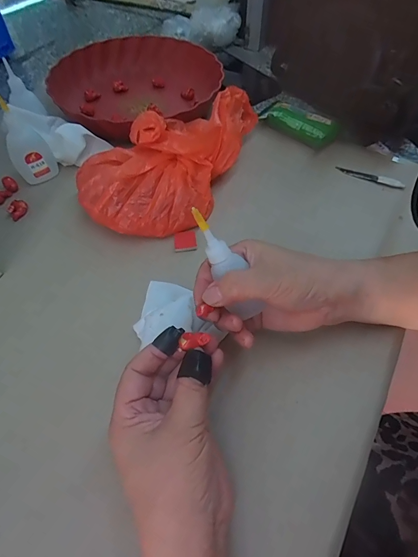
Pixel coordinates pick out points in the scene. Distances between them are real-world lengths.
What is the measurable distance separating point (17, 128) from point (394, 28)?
26.61 inches

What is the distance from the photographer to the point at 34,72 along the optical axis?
58.6cm

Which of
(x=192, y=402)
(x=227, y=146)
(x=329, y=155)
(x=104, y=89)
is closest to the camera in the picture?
(x=192, y=402)

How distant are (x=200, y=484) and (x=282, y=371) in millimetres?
129

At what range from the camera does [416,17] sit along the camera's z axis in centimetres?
56.4

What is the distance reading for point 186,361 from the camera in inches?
8.61

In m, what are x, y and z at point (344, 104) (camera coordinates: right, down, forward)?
(0.172, -0.222, 0.420)

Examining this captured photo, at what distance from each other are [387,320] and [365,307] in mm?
34

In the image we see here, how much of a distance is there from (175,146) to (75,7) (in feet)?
2.208

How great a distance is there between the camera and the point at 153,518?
0.581 ft

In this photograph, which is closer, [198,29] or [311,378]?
[311,378]

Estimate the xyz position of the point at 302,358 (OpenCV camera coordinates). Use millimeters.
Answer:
(81, 69, 291)

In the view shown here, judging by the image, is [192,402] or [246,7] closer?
[192,402]

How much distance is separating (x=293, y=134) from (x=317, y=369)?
32.5cm

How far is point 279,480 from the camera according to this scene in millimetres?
250

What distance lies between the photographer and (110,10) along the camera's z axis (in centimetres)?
74.6

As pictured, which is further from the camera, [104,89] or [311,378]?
[104,89]

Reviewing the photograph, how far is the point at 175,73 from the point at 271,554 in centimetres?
61.0

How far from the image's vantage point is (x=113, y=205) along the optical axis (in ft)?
1.119

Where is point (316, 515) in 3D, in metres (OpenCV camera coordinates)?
(0.076, 0.167, 0.238)

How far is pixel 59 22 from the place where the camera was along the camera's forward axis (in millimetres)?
714

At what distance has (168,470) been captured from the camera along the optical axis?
7.24 inches

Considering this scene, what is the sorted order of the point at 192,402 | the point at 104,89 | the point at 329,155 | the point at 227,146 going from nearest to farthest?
the point at 192,402
the point at 227,146
the point at 329,155
the point at 104,89
